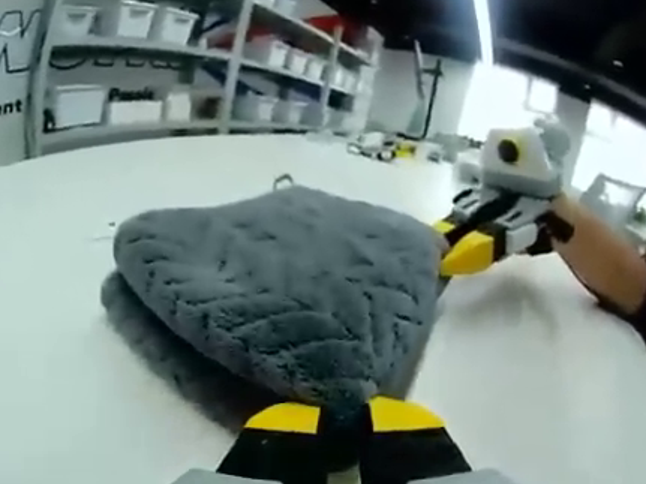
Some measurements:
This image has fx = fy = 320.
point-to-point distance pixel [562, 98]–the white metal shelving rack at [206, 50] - 225.3 in.
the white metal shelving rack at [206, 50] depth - 75.1 in.
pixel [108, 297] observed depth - 7.0 in.
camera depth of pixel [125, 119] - 72.8 in.
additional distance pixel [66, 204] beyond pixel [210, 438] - 8.0 in.
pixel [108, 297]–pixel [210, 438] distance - 4.9 in.
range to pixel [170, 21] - 60.4 in.
